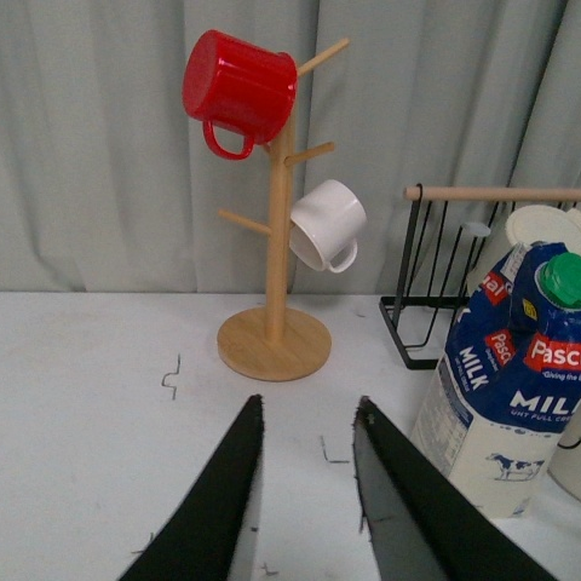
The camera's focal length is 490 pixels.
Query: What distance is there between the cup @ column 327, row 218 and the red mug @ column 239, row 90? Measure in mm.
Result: roughly 157 millimeters
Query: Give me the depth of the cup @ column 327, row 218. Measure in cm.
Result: roughly 46.5 centimeters
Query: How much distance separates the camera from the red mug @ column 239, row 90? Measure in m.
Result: roughly 0.355 meters
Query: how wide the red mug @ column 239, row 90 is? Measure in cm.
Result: roughly 8.7 centimeters
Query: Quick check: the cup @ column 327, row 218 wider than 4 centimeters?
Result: yes
